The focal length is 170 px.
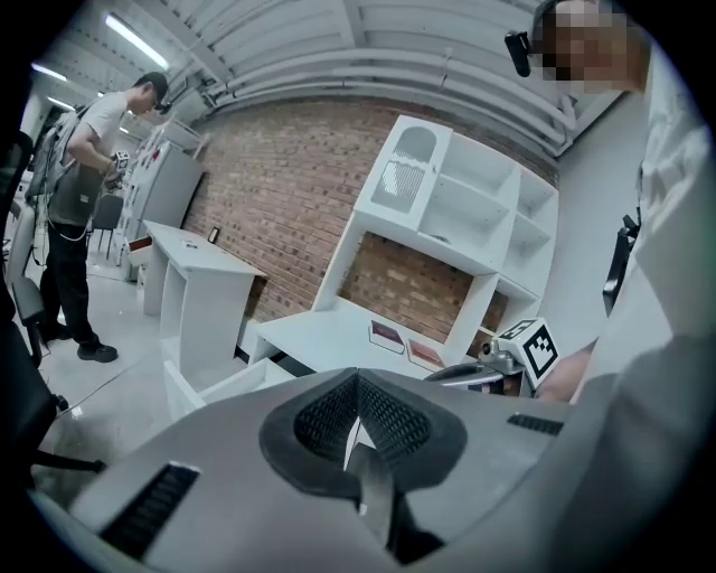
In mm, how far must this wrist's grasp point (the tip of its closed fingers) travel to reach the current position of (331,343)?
481

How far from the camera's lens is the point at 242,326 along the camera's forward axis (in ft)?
3.818

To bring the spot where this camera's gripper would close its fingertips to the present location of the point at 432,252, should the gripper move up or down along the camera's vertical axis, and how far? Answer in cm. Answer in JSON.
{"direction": "up", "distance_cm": 22.7}

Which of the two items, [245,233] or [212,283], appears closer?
[212,283]

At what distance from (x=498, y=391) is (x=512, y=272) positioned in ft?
3.261

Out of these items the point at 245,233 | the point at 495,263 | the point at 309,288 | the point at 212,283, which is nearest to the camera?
the point at 495,263

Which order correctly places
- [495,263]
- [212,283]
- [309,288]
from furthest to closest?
1. [309,288]
2. [212,283]
3. [495,263]

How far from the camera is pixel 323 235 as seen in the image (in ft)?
3.565

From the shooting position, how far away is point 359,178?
1.045m

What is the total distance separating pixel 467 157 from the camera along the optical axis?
0.744 metres

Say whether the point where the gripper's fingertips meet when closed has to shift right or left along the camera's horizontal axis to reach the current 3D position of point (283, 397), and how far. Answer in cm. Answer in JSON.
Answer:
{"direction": "left", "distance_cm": 4.1}

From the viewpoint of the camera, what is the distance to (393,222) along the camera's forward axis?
687 millimetres

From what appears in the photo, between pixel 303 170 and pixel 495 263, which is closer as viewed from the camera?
pixel 495 263

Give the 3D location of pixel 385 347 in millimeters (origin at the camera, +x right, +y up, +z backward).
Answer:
(124, -267, -699)

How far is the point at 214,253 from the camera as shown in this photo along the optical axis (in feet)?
3.283

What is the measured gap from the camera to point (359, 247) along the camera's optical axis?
3.403 ft

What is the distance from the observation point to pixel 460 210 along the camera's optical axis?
0.837 m

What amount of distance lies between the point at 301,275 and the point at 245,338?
687 millimetres

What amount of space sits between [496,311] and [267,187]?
189.2 centimetres

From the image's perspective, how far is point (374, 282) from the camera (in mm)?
1020

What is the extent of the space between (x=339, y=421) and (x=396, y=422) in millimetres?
32

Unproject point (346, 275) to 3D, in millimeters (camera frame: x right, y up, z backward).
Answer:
(-65, 61, -1053)

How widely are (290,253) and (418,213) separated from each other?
2.861 ft

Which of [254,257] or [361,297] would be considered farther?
[254,257]

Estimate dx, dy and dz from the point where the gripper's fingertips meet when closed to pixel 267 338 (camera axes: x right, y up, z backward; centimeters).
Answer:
(-24.6, -9.0, -30.5)

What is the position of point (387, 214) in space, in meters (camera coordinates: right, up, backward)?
(0.134, 0.309, -0.693)

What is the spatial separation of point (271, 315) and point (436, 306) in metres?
1.131
